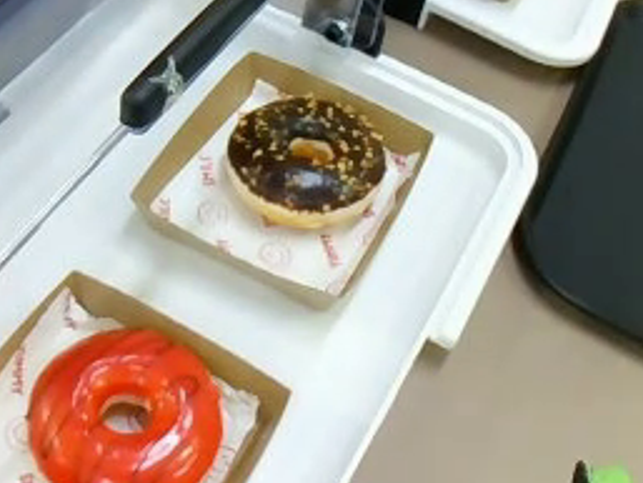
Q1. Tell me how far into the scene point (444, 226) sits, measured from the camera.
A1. 21.2 in

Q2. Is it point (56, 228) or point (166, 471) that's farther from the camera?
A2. point (56, 228)

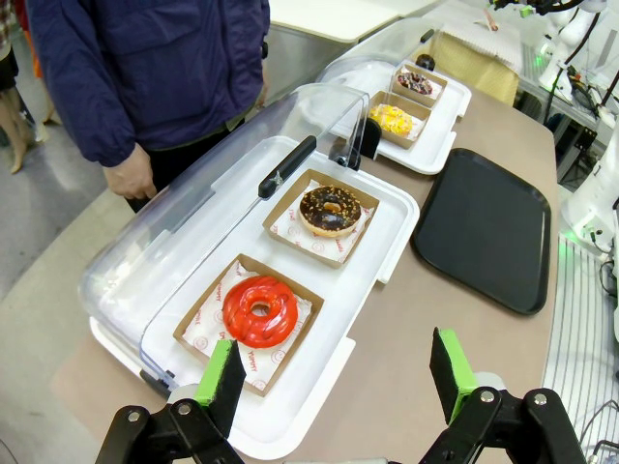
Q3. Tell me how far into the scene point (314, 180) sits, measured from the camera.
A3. 22.5 in

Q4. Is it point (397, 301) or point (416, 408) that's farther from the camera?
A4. point (397, 301)

